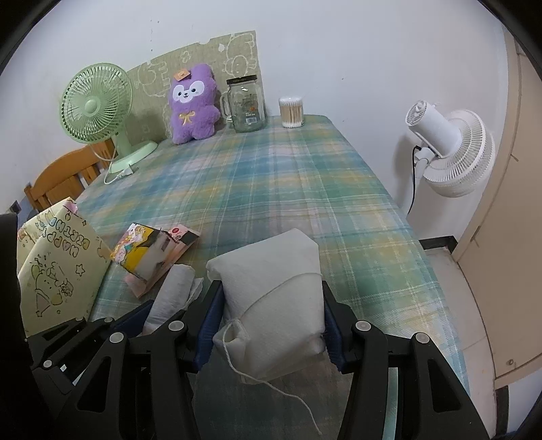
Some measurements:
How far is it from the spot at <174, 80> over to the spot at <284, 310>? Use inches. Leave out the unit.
24.1
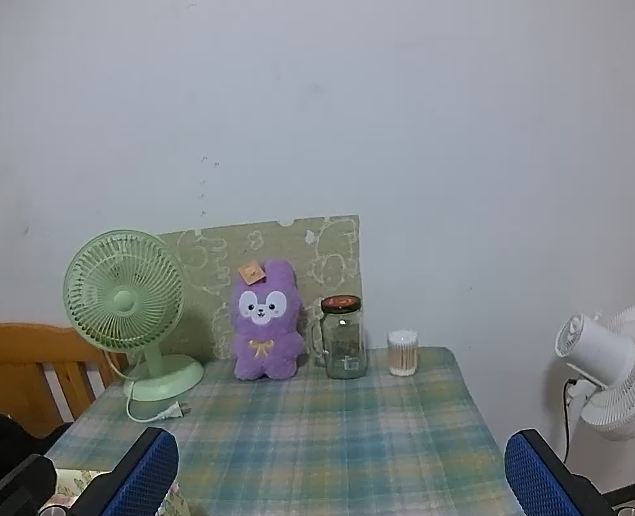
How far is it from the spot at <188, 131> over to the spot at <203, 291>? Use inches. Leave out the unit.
13.0
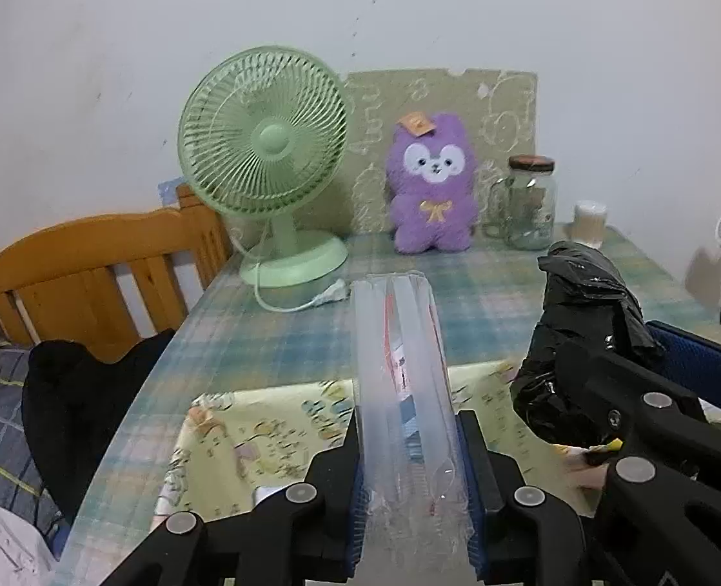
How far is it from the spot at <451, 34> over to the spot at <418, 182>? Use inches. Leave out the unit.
10.4
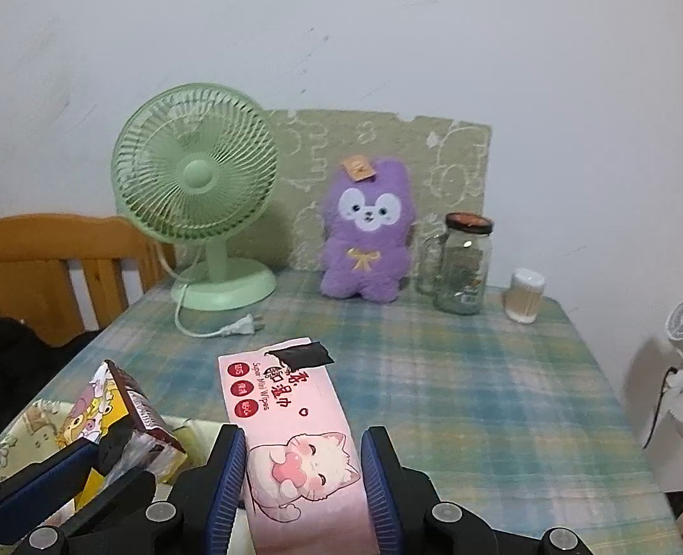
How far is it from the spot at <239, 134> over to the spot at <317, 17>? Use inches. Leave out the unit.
10.8
